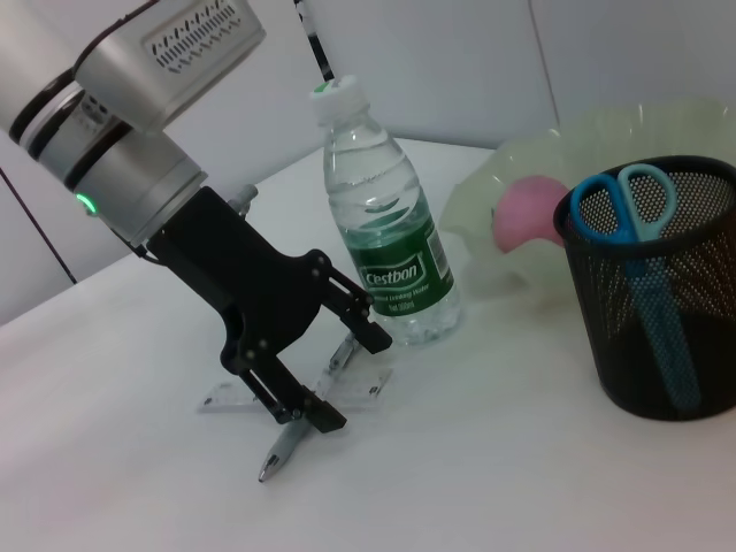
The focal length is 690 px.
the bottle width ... 58 millimetres
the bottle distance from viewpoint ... 423 millimetres
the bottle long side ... 179 millimetres
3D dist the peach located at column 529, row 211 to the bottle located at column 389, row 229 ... 105 millimetres
